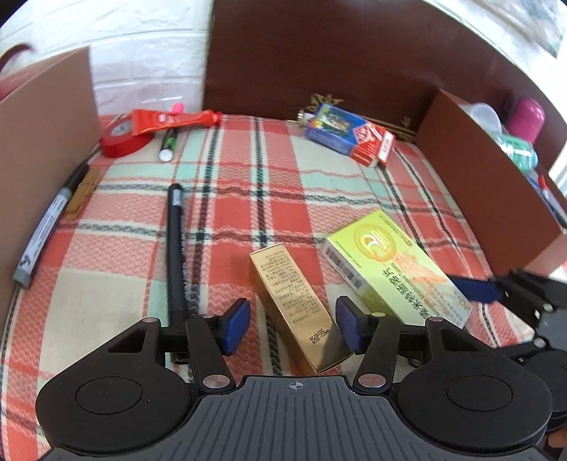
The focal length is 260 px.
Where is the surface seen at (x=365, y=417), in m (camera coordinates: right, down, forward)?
(0.016, 0.039, 0.048)

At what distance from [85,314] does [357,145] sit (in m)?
0.313

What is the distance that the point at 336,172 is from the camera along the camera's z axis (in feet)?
0.914

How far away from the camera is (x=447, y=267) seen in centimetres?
22.5

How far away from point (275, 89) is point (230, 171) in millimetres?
178

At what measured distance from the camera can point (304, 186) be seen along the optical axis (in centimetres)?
25.0

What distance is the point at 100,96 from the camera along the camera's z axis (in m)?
0.291

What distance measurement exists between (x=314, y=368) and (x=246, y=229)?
11.8 cm

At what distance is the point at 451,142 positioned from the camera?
1.046 ft

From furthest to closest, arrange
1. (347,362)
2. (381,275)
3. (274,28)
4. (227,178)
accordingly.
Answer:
(274,28) → (227,178) → (381,275) → (347,362)

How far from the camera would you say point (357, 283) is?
0.181m

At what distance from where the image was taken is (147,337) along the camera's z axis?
0.078m

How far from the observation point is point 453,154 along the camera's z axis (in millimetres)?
318

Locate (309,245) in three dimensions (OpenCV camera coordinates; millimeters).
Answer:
(12, 4, 206)

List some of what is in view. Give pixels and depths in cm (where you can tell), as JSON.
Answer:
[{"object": "red tube", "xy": [174, 119], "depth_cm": 25.4}, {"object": "blue-red card box", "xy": [348, 133], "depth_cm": 30.0}, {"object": "gold box", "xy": [292, 305], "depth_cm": 14.1}, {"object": "black marker", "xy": [175, 249], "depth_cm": 16.4}, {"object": "small battery", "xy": [167, 144], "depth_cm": 23.4}, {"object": "brown cardboard wall", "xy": [38, 159]}]

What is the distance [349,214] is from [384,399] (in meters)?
0.199

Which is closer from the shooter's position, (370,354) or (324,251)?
(370,354)

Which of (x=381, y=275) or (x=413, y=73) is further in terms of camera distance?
(x=413, y=73)
